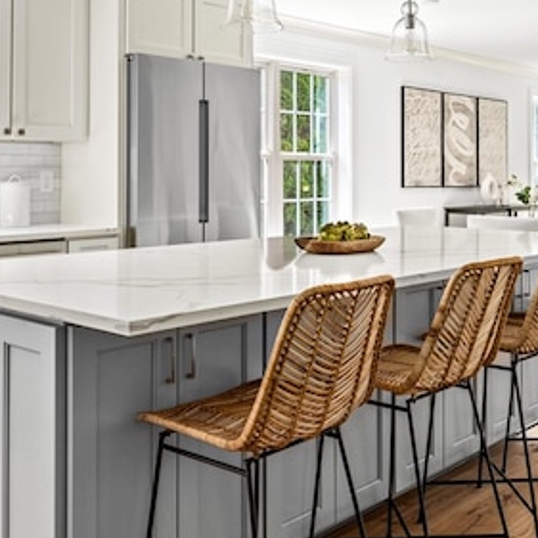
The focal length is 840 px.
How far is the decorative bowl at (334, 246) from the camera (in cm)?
296.5
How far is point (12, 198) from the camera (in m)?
4.52
